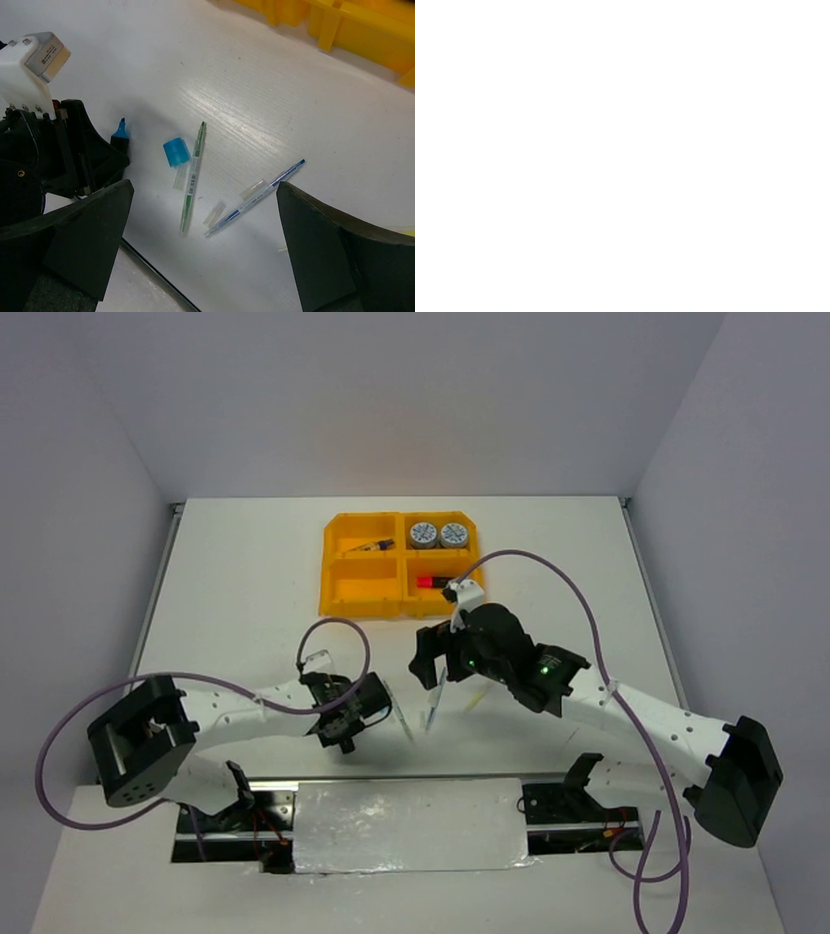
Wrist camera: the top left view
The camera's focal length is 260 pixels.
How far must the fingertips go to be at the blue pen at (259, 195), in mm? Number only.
156

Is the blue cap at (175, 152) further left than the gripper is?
yes

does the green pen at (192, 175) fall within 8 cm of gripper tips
no

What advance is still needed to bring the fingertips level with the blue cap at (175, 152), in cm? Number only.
12.5

